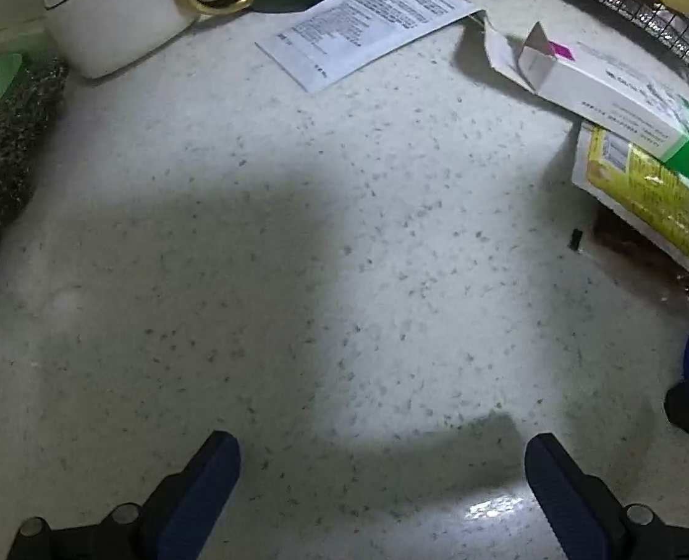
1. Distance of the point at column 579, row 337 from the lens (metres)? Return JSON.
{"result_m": 0.119}
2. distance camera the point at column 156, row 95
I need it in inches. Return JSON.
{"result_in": 6.2}
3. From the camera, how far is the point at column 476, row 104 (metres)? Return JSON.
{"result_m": 0.150}
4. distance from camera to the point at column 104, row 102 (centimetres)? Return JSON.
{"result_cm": 15.8}
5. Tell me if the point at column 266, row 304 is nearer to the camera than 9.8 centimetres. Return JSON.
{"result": false}
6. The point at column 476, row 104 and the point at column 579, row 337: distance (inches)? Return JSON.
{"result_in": 4.3}
